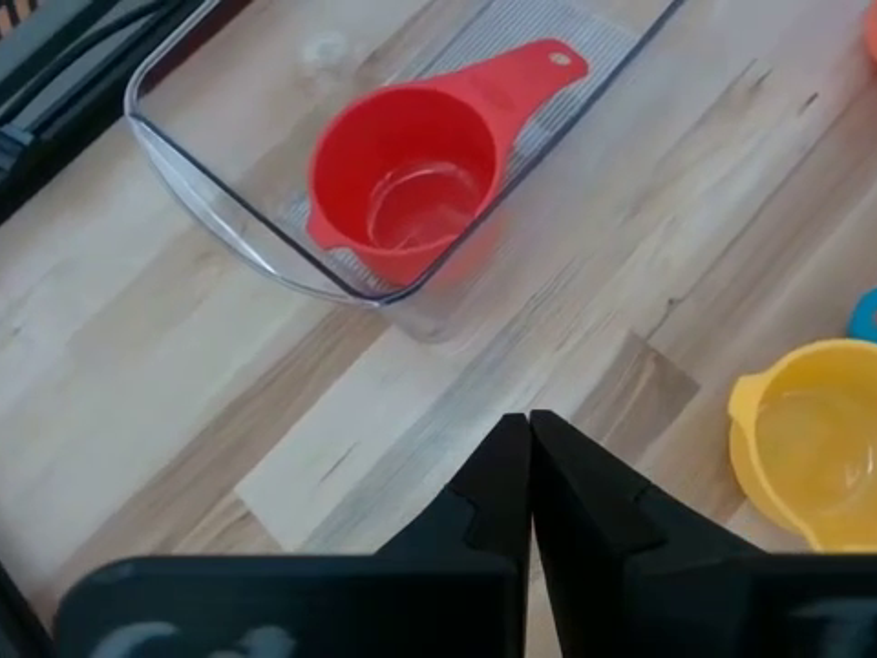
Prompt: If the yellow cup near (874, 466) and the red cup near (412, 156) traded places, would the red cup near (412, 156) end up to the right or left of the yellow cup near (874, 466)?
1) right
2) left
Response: 1)

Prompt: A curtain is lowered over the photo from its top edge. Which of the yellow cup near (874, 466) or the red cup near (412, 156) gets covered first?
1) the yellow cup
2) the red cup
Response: 2)

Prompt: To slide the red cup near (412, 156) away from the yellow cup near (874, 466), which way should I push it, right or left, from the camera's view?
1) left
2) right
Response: 1)

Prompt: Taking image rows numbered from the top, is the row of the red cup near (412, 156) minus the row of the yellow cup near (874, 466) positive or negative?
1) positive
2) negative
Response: 2)

